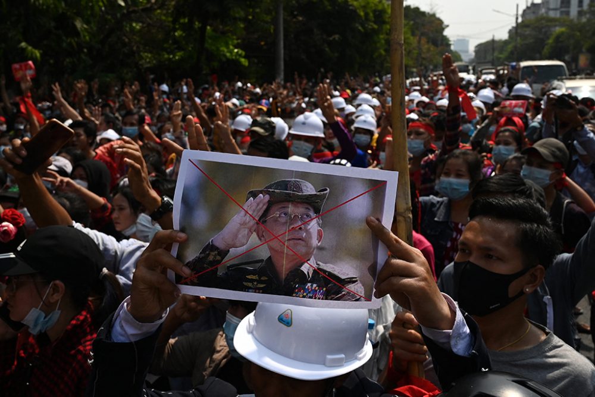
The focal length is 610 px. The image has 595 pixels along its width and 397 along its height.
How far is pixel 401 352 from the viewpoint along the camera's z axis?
2180 millimetres

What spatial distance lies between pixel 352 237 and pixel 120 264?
7.15ft

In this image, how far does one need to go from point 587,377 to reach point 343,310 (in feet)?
3.29

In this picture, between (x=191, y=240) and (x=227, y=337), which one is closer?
(x=191, y=240)

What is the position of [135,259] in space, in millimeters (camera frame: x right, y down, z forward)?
(-905, 342, 3428)

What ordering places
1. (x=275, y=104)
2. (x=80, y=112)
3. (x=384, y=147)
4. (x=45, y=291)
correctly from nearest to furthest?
(x=45, y=291), (x=384, y=147), (x=80, y=112), (x=275, y=104)

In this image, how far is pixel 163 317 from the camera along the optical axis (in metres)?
1.86

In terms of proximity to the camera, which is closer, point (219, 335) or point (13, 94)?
point (219, 335)

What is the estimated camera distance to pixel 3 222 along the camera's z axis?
11.1 ft

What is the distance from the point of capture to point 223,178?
64.0 inches

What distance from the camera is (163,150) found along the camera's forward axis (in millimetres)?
7402

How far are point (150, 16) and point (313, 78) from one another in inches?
491

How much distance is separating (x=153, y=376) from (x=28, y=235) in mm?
1771

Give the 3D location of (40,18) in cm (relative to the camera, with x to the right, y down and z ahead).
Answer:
(-755, -527, 1802)

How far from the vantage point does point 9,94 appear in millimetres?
17781

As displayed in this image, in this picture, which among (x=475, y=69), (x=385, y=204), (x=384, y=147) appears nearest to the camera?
(x=385, y=204)

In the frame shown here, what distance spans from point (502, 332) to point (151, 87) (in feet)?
62.9

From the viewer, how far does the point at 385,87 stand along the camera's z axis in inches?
786

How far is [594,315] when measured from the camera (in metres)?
4.30

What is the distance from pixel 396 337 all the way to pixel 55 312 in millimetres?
1456

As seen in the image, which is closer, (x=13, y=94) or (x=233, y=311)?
(x=233, y=311)

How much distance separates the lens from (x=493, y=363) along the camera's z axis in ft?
7.70

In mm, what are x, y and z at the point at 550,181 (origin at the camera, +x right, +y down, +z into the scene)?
(1892, -125, 4598)
